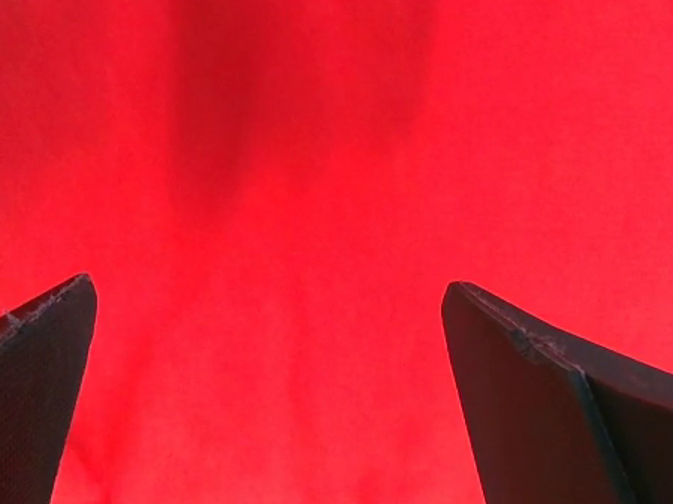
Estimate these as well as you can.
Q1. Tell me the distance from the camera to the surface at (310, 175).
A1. approximately 197 millimeters

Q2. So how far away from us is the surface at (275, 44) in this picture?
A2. approximately 178 millimeters

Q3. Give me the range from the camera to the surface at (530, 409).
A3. approximately 107 millimeters

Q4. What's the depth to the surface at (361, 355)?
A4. approximately 233 millimeters

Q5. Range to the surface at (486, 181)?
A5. approximately 209 millimeters

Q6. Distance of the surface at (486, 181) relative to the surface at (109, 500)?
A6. approximately 201 millimeters

